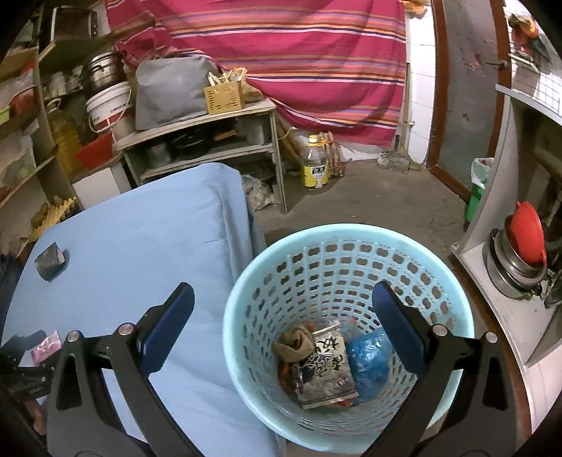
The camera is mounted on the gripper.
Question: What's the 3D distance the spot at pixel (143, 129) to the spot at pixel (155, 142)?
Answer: approximately 15.0 centimetres

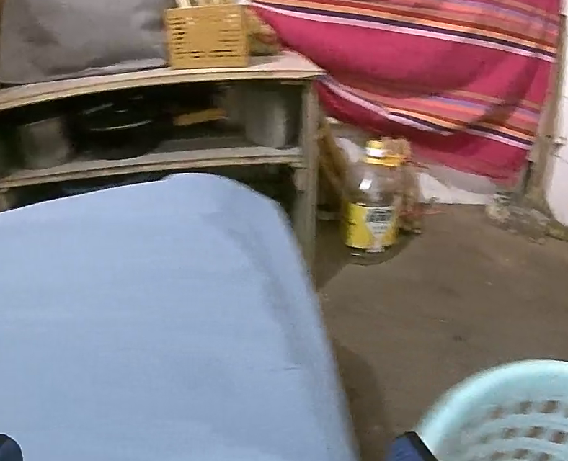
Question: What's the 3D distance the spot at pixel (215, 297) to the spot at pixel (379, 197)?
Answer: approximately 95.5 centimetres

